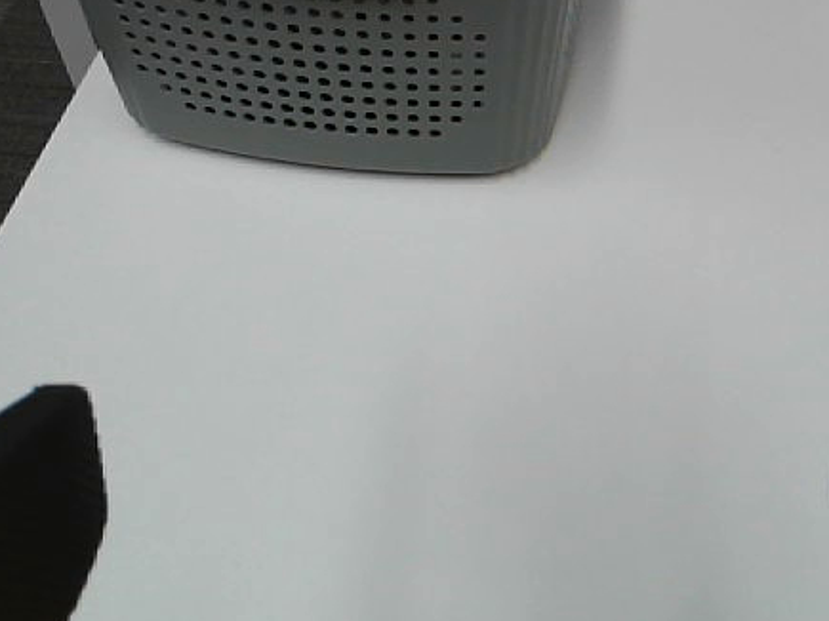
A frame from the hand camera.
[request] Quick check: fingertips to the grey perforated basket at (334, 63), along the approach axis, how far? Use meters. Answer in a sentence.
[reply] Moving straight along its axis, the tool tip reaches the level of the grey perforated basket at (334, 63) after 0.317 meters.
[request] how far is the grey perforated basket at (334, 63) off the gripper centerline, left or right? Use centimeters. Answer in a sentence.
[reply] Taken left-right from the claw, the grey perforated basket at (334, 63) is located 5.3 centimeters left.
